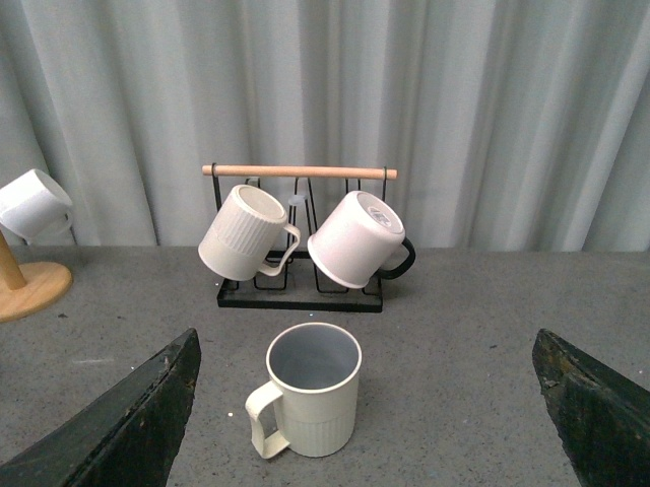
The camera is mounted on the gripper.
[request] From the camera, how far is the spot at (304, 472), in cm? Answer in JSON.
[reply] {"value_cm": 35.8}
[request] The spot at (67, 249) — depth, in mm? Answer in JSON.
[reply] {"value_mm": 685}
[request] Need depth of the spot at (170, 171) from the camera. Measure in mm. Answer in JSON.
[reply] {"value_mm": 642}
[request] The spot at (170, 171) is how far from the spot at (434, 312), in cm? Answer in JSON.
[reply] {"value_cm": 45.7}
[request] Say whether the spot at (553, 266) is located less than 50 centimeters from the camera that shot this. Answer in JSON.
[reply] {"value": false}
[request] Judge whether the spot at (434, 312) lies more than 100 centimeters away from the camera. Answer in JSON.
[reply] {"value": false}
